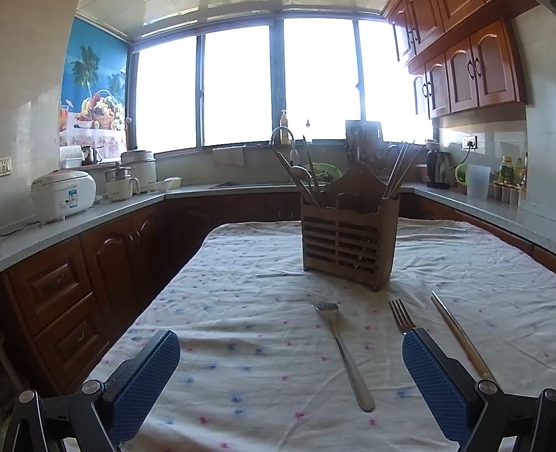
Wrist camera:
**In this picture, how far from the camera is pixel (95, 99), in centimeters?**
Roughly 156.5 cm.

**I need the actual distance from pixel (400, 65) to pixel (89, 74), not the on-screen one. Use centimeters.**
Roughly 231.9 cm in a straight line.

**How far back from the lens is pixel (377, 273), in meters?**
0.374 m from the camera.

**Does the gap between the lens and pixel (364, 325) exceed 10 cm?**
yes

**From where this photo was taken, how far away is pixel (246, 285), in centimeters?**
Roughly 41.4 cm from the viewpoint.

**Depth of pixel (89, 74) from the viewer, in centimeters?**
Around 142.9 cm.

